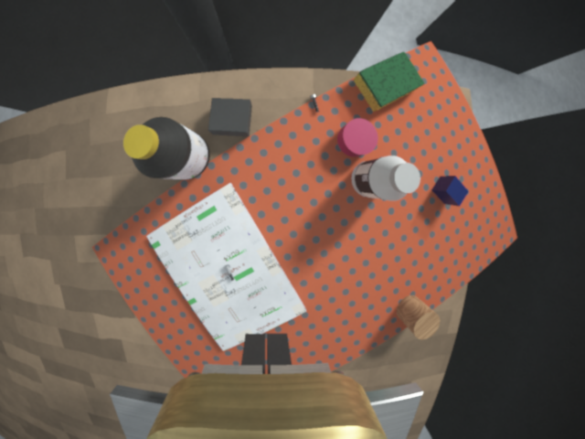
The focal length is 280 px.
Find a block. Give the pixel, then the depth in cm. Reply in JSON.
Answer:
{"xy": [230, 117], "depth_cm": 32.4}

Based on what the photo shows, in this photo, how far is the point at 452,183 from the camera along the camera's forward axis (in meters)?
0.348

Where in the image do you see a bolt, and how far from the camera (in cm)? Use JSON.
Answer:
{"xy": [228, 269], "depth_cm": 36.3}

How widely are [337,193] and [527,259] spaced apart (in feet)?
1.921

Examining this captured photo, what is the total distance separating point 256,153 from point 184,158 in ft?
0.413

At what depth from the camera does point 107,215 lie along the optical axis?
359 millimetres

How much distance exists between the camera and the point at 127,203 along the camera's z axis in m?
0.360

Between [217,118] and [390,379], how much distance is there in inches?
20.09

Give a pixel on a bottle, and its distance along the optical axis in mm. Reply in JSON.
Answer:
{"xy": [166, 149], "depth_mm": 235}

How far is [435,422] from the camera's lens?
814mm

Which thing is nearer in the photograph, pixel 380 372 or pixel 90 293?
pixel 90 293

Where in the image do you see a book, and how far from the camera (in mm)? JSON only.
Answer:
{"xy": [206, 278], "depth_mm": 370}

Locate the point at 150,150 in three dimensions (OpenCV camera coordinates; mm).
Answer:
(-120, -60, 211)

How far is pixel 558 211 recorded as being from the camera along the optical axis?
1.429 ft

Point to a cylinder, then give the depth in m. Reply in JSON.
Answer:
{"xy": [357, 138], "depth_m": 0.339}

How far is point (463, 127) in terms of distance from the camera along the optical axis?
0.382 meters

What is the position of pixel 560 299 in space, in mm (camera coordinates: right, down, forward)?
(621, 176, 411)

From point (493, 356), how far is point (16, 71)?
192.2 centimetres

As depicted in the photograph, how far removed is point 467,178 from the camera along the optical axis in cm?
39.3

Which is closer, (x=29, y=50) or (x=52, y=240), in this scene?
(x=52, y=240)

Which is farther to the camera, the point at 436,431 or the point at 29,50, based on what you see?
the point at 436,431

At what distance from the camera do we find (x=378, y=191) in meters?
0.296
